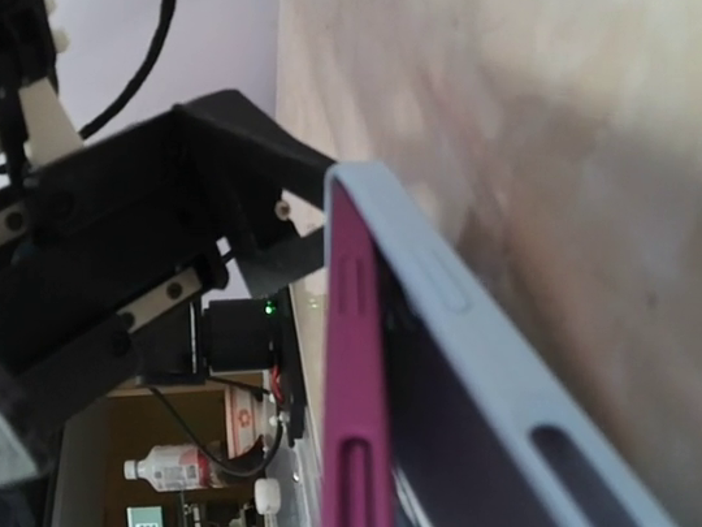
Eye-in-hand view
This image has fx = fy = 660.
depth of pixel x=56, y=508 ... 5.390 metres.
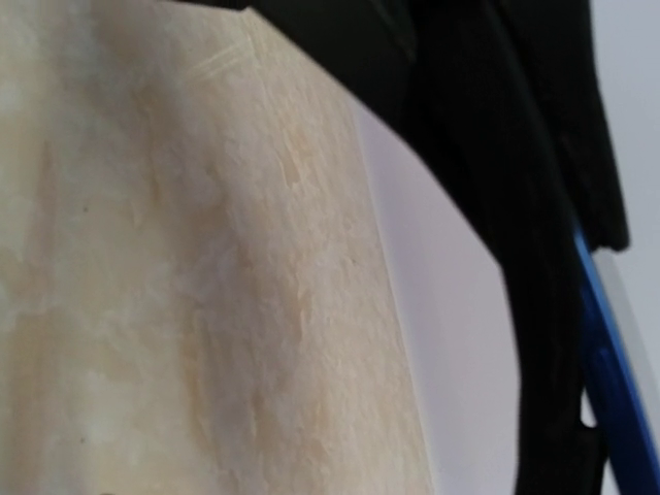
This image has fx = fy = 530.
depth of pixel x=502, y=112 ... 0.068 metres.
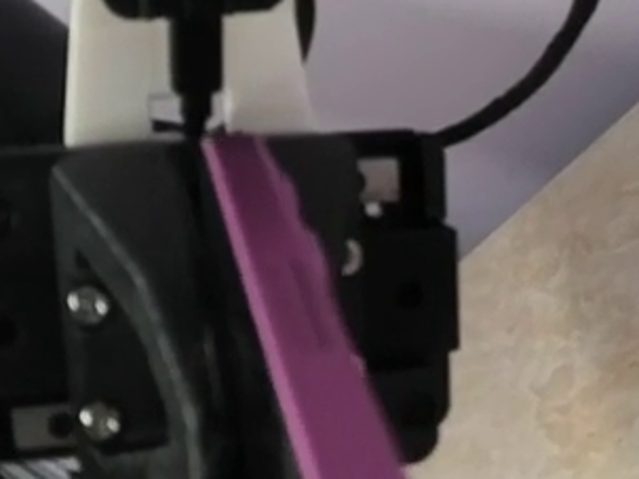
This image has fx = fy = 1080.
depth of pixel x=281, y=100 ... 0.212 metres.
